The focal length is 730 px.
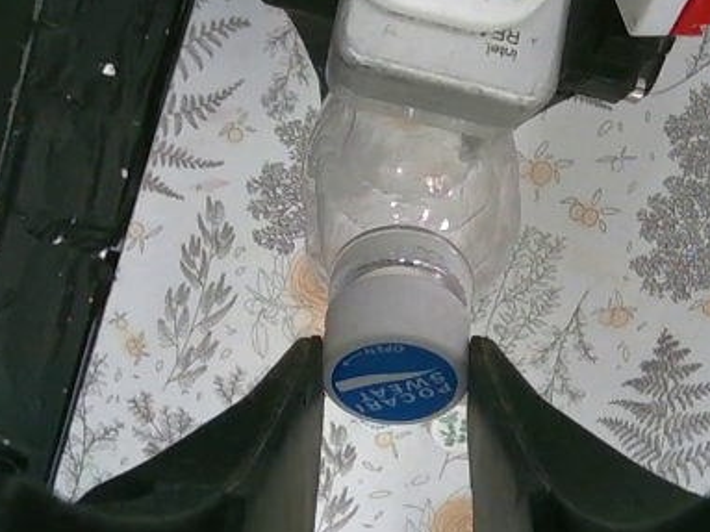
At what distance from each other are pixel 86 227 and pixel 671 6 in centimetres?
34.1

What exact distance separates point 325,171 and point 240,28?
224 millimetres

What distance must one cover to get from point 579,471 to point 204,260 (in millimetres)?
335

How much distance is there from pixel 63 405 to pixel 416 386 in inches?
12.98

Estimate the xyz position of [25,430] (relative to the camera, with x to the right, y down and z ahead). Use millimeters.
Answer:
(-184, 92, 419)

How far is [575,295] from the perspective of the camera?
39.9cm

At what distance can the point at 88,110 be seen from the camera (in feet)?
1.249

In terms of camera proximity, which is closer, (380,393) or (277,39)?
(380,393)

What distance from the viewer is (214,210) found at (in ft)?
1.274

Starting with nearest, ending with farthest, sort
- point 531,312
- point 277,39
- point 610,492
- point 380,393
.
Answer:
point 610,492, point 380,393, point 277,39, point 531,312

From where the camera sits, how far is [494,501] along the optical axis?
80 millimetres

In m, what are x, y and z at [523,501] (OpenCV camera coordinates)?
(0.016, 0.022, 0.066)

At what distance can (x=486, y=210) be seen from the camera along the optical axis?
17.1cm

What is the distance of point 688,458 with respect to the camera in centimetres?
42.1

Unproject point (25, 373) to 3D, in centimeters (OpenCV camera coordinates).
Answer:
(-18.1, 5.9, 41.2)

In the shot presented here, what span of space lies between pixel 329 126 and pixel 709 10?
0.089m

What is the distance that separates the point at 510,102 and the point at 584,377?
1.025 feet

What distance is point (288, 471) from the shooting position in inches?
3.32

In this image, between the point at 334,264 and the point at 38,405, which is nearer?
the point at 334,264

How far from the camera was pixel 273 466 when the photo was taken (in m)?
0.082

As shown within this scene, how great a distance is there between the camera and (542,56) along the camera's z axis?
0.129 meters

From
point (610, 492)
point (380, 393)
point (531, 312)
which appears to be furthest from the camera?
point (531, 312)

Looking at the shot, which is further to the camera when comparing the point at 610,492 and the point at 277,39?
the point at 277,39
